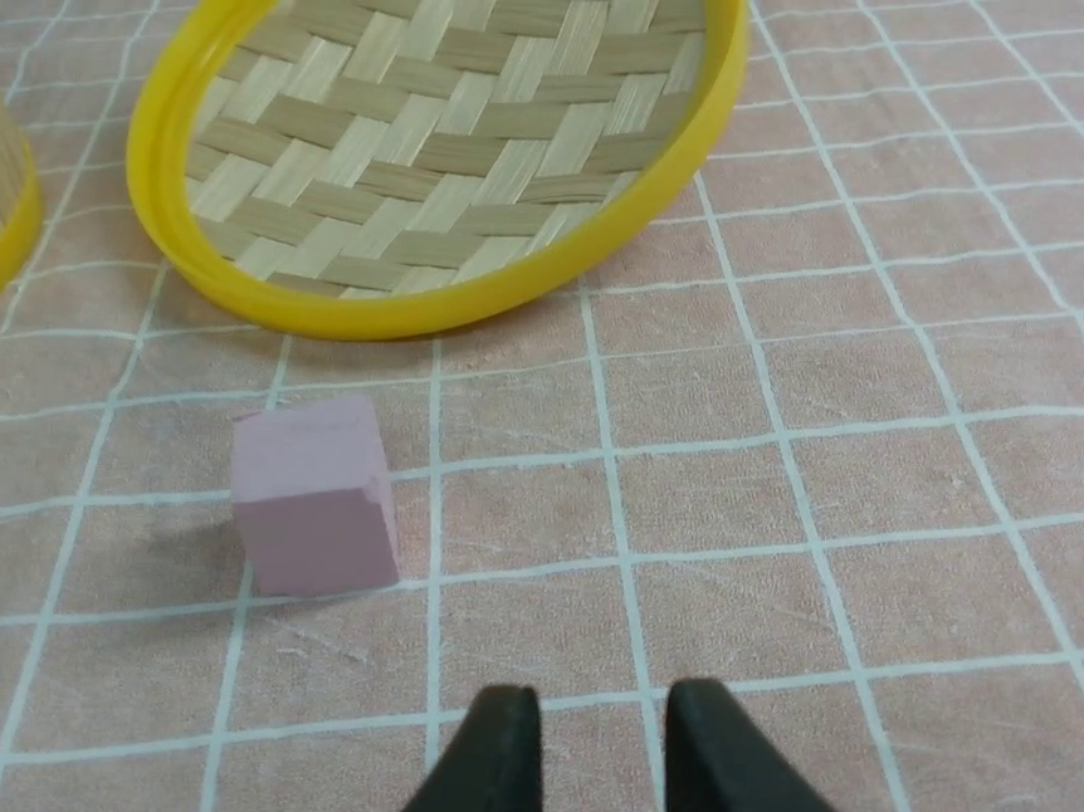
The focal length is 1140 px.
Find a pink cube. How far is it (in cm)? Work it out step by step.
Pixel: (311, 485)
Edges: (296, 406), (328, 593)
Size in pixels = √((328 − 296)² + (593 − 406)²) = 190 px
True size ≈ 4.7 cm
Distance = focal length × true size ÷ size in pixels = 1140 × 4.7 ÷ 190 = 28.2 cm
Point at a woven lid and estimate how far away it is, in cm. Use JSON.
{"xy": [423, 130], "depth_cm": 41.9}
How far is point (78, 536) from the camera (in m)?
0.305
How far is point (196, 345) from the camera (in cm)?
36.4
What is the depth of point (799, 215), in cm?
39.6
